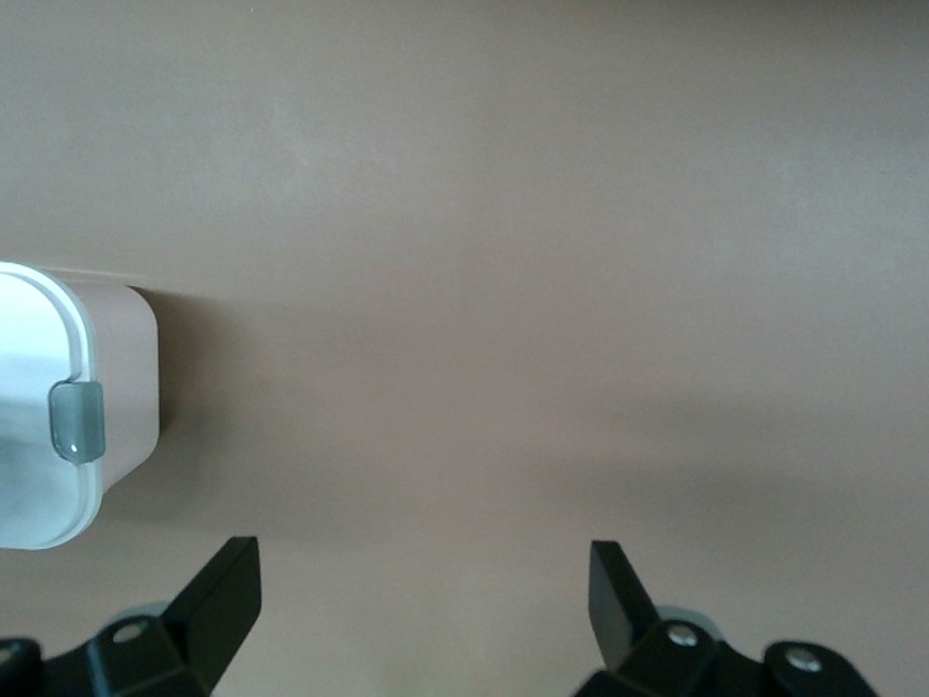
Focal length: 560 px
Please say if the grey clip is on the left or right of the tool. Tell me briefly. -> Left.
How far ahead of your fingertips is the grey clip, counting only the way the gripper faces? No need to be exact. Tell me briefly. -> Something like 27 cm.
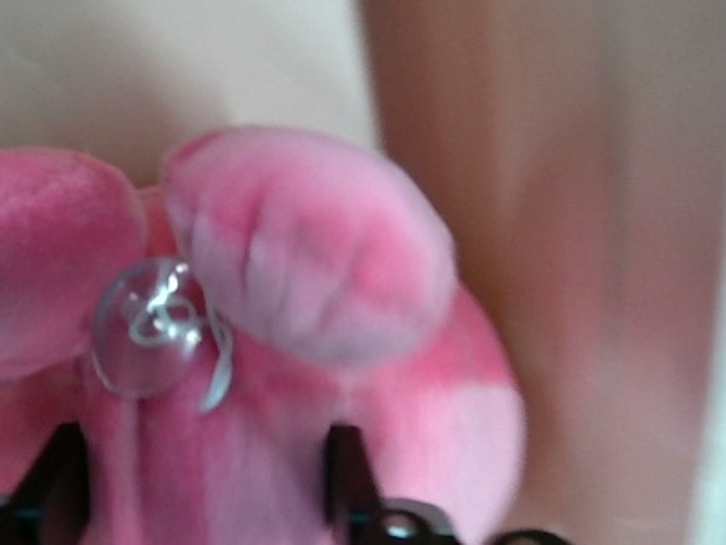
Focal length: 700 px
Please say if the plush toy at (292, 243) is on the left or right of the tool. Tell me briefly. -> Right.
